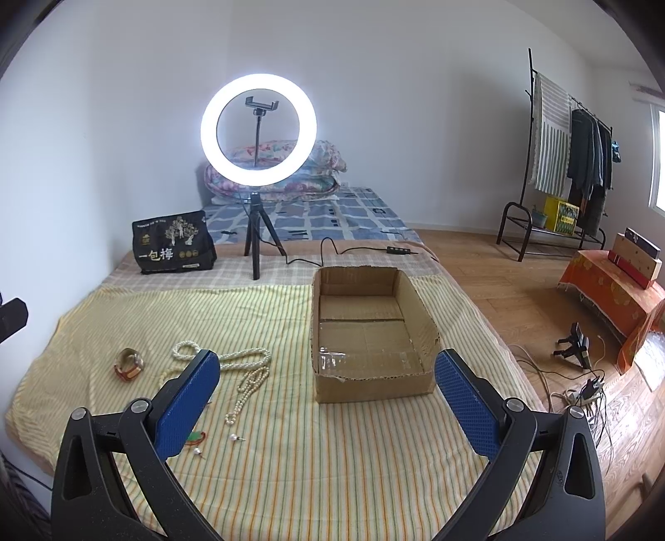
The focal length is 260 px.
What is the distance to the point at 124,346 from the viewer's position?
1.142 ft

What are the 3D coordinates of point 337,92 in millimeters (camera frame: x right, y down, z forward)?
(69, -1228, 1387)

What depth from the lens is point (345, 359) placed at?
36.3cm

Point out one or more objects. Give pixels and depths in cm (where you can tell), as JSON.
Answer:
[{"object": "open cardboard box", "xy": [370, 329], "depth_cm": 42.3}, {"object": "necklace", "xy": [233, 356]}]

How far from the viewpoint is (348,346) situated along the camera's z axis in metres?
0.388

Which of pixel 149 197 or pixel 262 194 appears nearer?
pixel 149 197

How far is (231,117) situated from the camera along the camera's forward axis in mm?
1421

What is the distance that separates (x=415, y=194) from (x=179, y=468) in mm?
1964

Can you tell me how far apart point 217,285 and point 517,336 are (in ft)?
3.616

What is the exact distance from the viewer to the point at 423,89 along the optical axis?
1.354 metres

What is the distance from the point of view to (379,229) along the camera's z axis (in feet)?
3.033

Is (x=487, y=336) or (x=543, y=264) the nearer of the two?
(x=487, y=336)

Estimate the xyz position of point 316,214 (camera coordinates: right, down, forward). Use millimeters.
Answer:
(-47, -273, 1092)

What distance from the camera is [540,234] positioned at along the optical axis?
173.2 centimetres

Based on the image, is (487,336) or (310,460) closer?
(310,460)

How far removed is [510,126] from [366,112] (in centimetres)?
124.0

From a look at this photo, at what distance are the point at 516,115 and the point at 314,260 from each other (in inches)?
86.14

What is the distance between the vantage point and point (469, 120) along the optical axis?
4.748 feet
